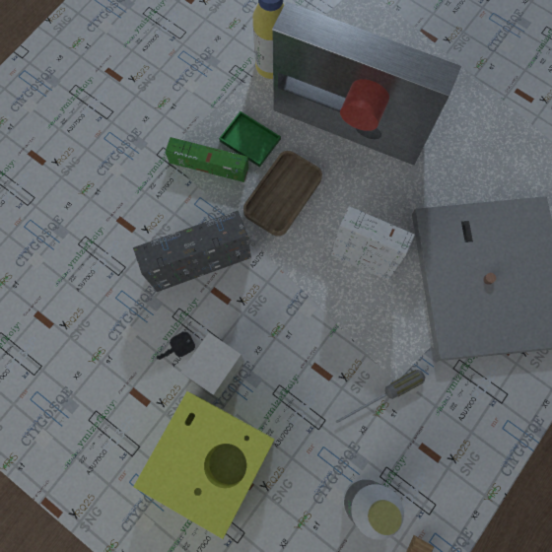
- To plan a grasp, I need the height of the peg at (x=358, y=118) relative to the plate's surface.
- around 3.6 cm
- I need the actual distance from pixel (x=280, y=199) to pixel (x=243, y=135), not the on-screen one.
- around 10.5 cm
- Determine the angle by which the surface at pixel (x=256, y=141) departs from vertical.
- around 90°
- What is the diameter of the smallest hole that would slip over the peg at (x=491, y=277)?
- around 1.3 cm
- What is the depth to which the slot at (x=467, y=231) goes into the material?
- around 1.8 cm
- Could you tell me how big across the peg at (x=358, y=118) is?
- around 4.6 cm
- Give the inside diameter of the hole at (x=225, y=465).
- around 4.6 cm
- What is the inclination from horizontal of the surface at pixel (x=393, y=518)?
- around 0°
